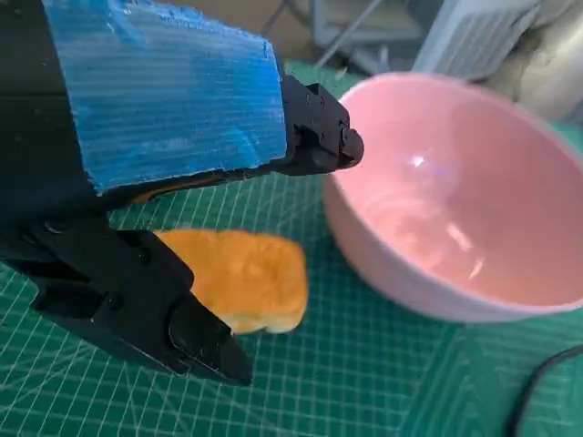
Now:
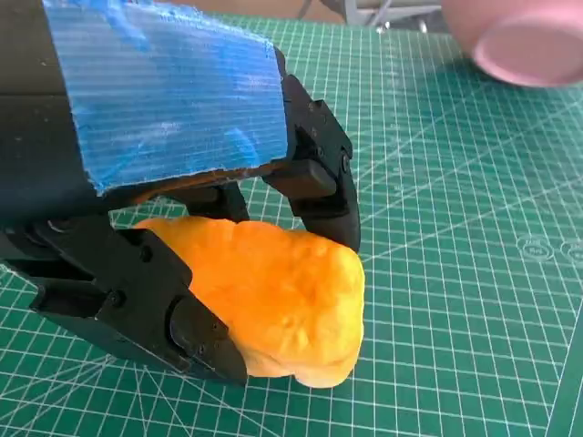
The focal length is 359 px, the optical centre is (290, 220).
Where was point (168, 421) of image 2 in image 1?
[149, 388]
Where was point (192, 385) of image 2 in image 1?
hidden
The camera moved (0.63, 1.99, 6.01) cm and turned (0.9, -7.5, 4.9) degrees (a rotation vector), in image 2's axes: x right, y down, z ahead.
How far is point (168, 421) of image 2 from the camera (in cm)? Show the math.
Match in image 1: (149, 388)
Lens distortion: small
Corrected for the turn = (149, 388) rotated by (-0.9, 7.5, -4.9) degrees = (214, 397)
Shift in x = 214 - 168 = 46 px
Pixels from centre = 214 - 290 = -76 px
Depth = (focal length * move right - pixels from centre * move ahead) / shift = (359 * 0.63 - (-76) * 6.01) / 46 = (226.17 - (-456.76)) / 46 = 682.93 / 46 = 14.8 cm
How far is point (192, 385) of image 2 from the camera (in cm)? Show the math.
Match in image 1: hidden, so can't triangulate
Depth by eye: about 15.9 cm
